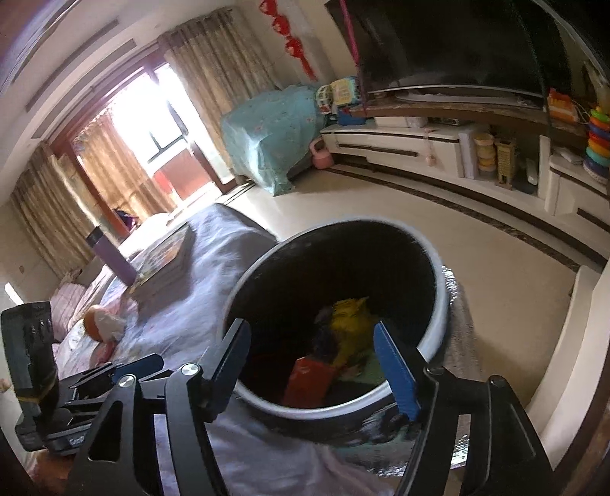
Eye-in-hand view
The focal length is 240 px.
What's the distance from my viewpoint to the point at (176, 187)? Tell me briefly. The point at (176, 187) is at a depth of 2974 mm.
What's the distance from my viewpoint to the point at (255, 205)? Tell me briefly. The point at (255, 205) is at a depth of 1793 mm.
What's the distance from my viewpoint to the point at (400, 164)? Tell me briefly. The point at (400, 164) is at a depth of 1100 mm.
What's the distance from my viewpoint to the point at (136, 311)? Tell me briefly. The point at (136, 311) is at a depth of 374 mm.
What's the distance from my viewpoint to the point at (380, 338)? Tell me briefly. The point at (380, 338) is at a depth of 103 mm.
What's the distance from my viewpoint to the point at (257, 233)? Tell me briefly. The point at (257, 233) is at a depth of 422 mm.
